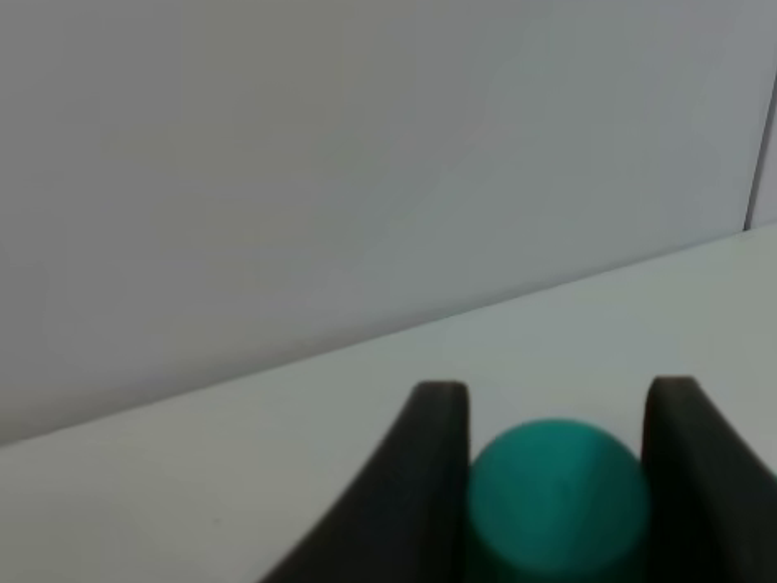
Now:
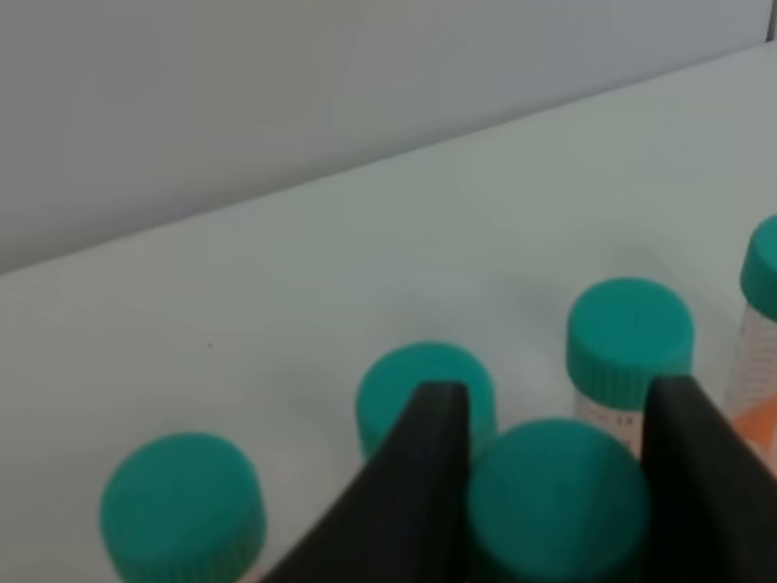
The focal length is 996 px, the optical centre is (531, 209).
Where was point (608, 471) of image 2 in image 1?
on the gripper
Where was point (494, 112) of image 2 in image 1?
[492, 292]
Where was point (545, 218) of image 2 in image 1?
[535, 400]
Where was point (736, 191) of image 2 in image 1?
[712, 381]
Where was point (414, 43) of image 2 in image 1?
[423, 233]
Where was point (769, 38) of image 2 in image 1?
[746, 228]
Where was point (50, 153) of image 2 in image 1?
[88, 331]
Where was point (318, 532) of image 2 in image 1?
on the gripper
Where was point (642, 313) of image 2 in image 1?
hidden
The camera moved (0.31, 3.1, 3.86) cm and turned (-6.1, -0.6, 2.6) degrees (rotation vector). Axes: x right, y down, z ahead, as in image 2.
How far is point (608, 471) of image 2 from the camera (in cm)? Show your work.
Same point in image 1: it moves with the camera, so can't triangulate
Depth ≈ 10.5 cm
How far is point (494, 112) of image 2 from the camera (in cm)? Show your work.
Same point in image 1: (492, 292)
Lens distortion: small
Without the rotation = (492, 292) rotated by (6.1, 0.6, -2.6) degrees = (504, 187)
Shift in y = 187 − 112 = 75 px
Pixels from centre = 187 − 209 = -22 px
Depth = (focal length × move down − pixels from centre × move ahead) ÷ shift = (996 × 3.1 − (-22) × 3.86) ÷ 75 = (3087.6 − (-84.92)) ÷ 75 = 3172.52 ÷ 75 = 42.3 cm
